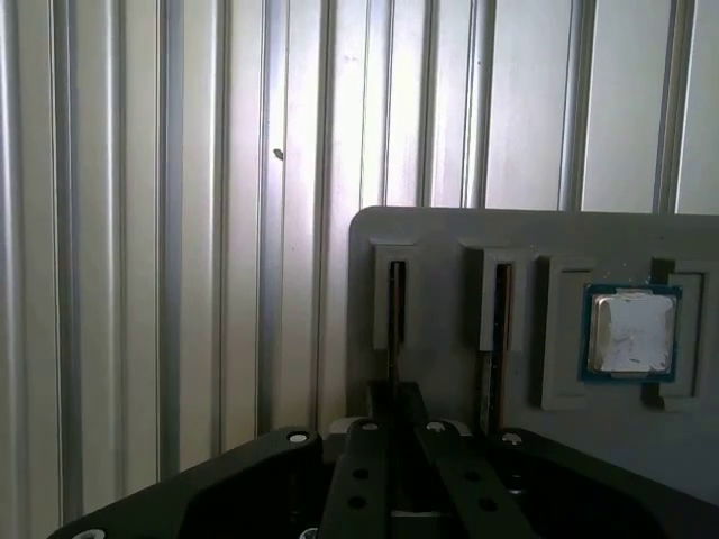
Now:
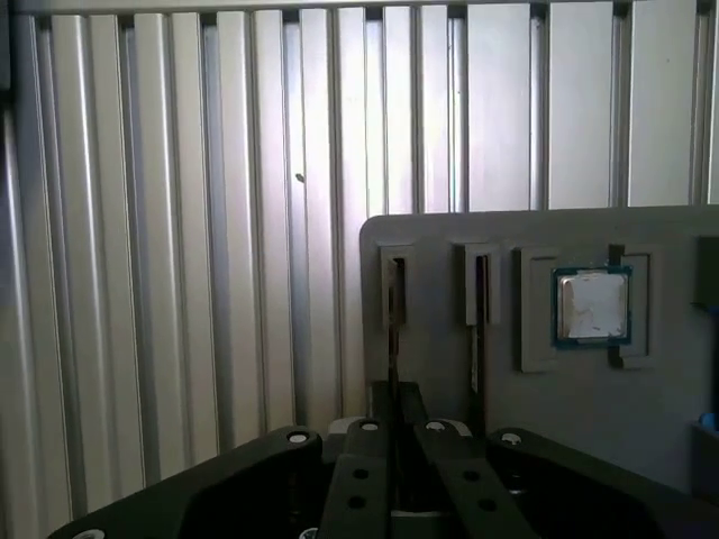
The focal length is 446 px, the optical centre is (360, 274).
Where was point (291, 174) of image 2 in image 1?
[268, 149]
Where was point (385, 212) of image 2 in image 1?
[383, 203]
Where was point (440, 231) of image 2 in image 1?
[450, 230]
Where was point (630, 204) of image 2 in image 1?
[678, 211]
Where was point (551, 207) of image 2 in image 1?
[583, 208]
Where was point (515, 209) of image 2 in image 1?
[541, 208]
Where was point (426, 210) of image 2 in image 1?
[433, 203]
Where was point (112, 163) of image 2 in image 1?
[41, 119]
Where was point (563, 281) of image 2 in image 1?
[599, 300]
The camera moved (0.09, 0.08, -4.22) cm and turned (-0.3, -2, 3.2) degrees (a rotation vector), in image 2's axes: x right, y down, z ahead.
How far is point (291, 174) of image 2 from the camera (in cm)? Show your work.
In image 1: (268, 149)
Lens distortion: small
With the camera's turn undone = (268, 149) rotated by (0.3, 2, -3.2) degrees = (277, 152)
Shift in y = 152 − 174 = -22 px
Pixels from centre = 152 − 274 = -122 px
Depth = (focal length × move down − pixels from centre × move ahead) ÷ shift = (446 × 0.08 − (-122) × (-4.22)) ÷ (-22) = (35.68 − 514.84) ÷ (-22) = -479.16 ÷ (-22) = 21.8 cm
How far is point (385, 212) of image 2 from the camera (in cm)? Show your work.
In image 1: (383, 203)
Lens distortion: small
With the camera's turn undone = (383, 203) rotated by (0.3, 2, -3.2) degrees = (395, 199)
Shift in y = 199 − 212 = -13 px
Pixels from centre = 199 − 274 = -75 px
Depth = (focal length × move down − pixels from centre × move ahead) ÷ shift = (446 × 0.08 − (-75) × (-4.22)) ÷ (-13) = (35.68 − 316.5) ÷ (-13) = -280.82 ÷ (-13) = 21.6 cm
